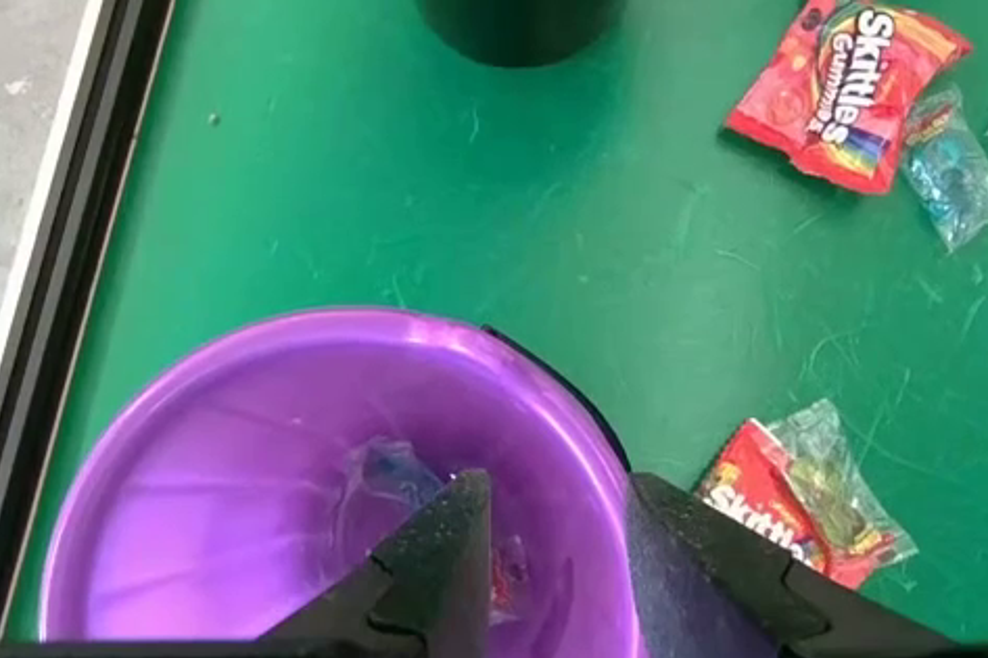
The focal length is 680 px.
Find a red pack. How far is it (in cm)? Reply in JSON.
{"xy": [861, 53], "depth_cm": 30.3}
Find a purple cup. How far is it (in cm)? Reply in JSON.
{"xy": [193, 552], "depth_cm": 23.3}
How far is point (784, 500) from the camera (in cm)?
29.8
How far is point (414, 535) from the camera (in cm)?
8.1
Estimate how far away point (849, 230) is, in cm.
31.4
